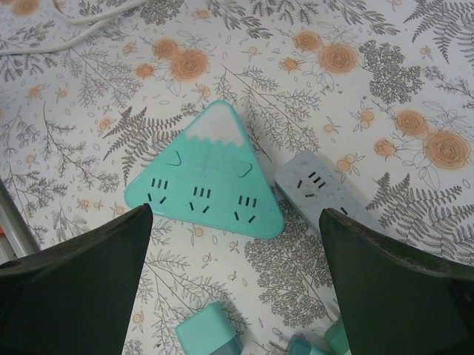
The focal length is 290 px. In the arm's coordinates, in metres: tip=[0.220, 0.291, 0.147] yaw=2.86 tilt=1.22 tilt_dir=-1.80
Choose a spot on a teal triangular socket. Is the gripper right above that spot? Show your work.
Teal triangular socket: at (207, 181)
Going straight down, the gripper lands at: (256, 244)
Error right in the picture ≈ -0.040 m
Error up in the picture ≈ 0.052 m
Picture right, in the arm's axes = (cos(yaw), sin(yaw)) = (cos(2.86), sin(2.86)) = (-0.961, 0.278)
Picture up, in the arm's axes = (-sin(yaw), cos(yaw)) = (-0.278, -0.961)
Move = error right * picture right + error up * picture up = -0.040 * (-0.961, 0.278) + 0.052 * (-0.278, -0.961) = (0.024, -0.061) m
New position = tip + move = (0.220, 0.291) + (0.024, -0.061) = (0.244, 0.230) m
Length of the move = sqrt(0.024^2 + (-0.061)^2) = 0.066 m
Lined up (within 0.02 m)? 0.066 >= 0.02, so no
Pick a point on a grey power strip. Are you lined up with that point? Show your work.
Grey power strip: at (326, 188)
Going straight down, the gripper lands at: (256, 244)
Error right in the picture ≈ 0.064 m
Error up in the picture ≈ 0.045 m
Picture right, in the arm's axes = (cos(yaw), sin(yaw)) = (cos(2.86), sin(2.86)) = (-0.961, 0.278)
Picture up, in the arm's axes = (-sin(yaw), cos(yaw)) = (-0.278, -0.961)
Move = error right * picture right + error up * picture up = 0.064 * (-0.961, 0.278) + 0.045 * (-0.278, -0.961) = (-0.074, -0.025) m
New position = tip + move = (0.220, 0.291) + (-0.074, -0.025) = (0.146, 0.266) m
Length of the move = sqrt((-0.074)^2 + (-0.025)^2) = 0.078 m
Lined up (within 0.02 m)? 0.078 >= 0.02, so no
